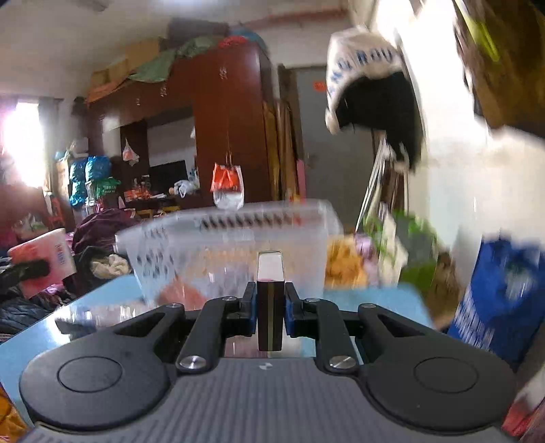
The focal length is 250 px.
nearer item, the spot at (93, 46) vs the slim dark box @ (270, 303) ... the slim dark box @ (270, 303)
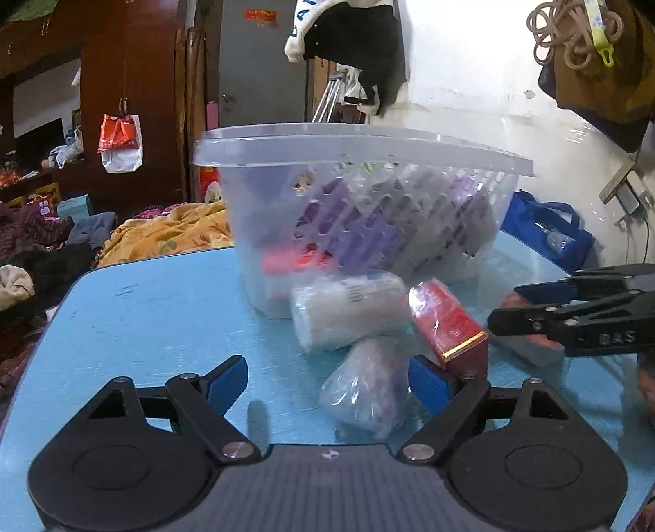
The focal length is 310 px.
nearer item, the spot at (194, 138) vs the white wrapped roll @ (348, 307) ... the white wrapped roll @ (348, 307)
